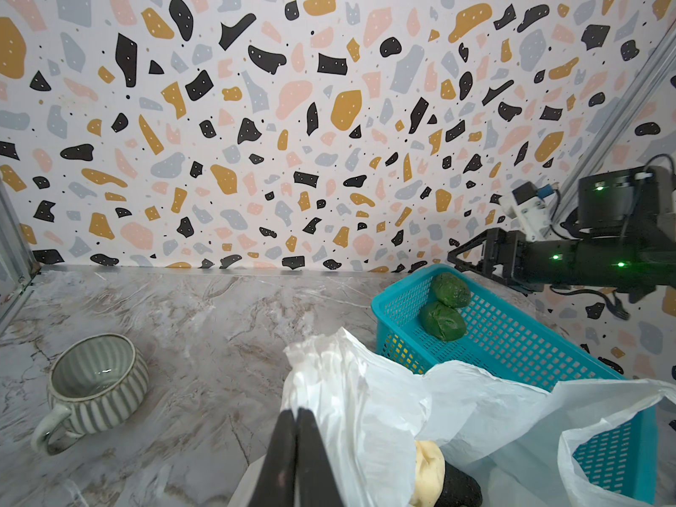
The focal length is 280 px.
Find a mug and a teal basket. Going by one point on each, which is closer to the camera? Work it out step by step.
Mug: at (98, 375), depth ≈ 38.0 cm
Teal basket: at (506, 344), depth ≈ 52.8 cm
Compare the depths: 38.0 < 52.8
Closer to the camera: mug
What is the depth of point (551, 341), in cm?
47.8
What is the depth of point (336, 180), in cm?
59.8
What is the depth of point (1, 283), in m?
0.51
